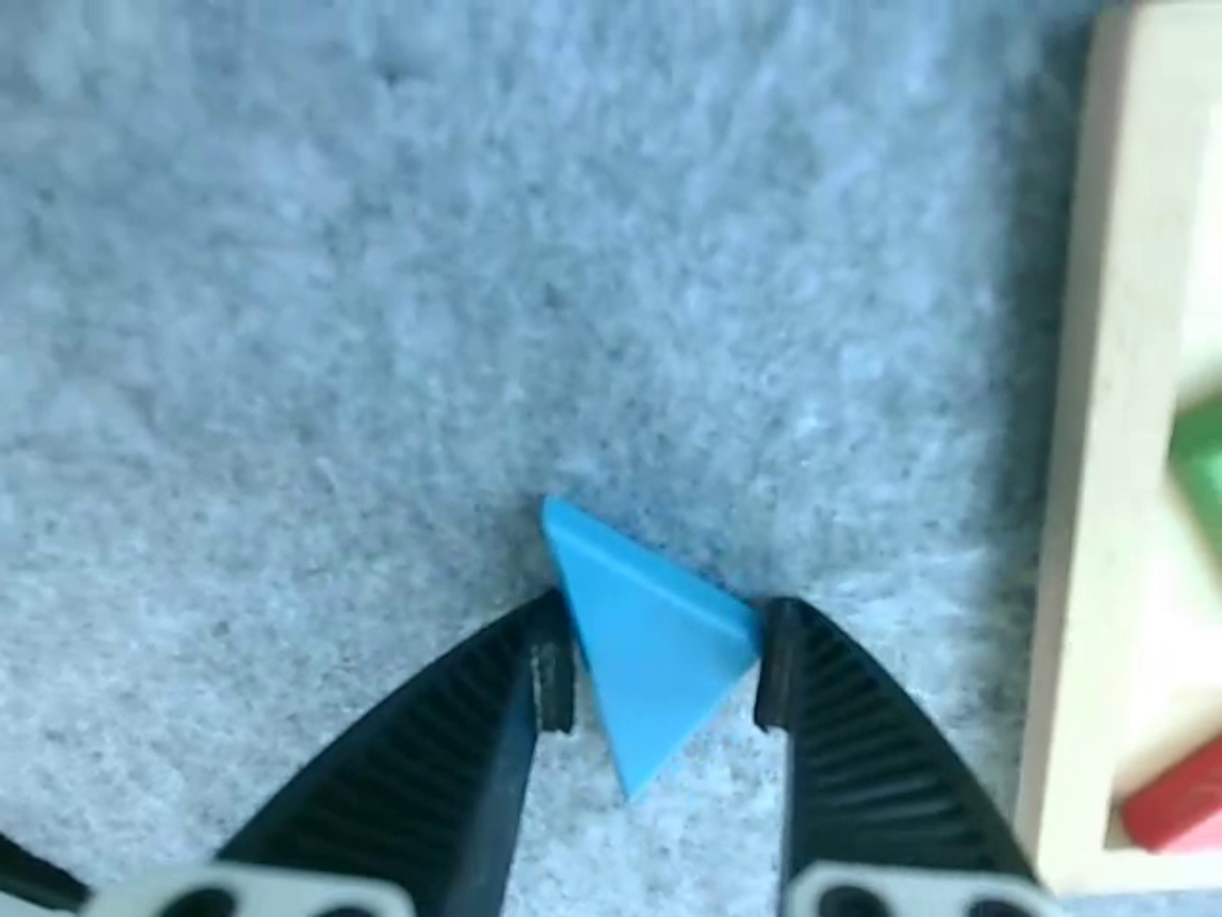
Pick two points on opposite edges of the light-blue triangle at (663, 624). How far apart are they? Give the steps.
Physical span ≈ 2.2 cm
Edges: (583, 649), (741, 600)
Span in the image = √((741 - 583)² + (649 - 600)²) = 165 px
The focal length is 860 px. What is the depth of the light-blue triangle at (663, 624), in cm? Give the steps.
Distance = focal length × physical span / span in the image = 860 × 2.2 / 165 = 11.5 cm
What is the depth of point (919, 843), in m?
0.080
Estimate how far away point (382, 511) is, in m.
0.113
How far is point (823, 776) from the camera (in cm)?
8.8
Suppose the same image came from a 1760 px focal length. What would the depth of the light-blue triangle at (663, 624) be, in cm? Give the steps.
Distance = focal length × physical span / span in the image = 1760 × 2.2 / 165 = 23.5 cm
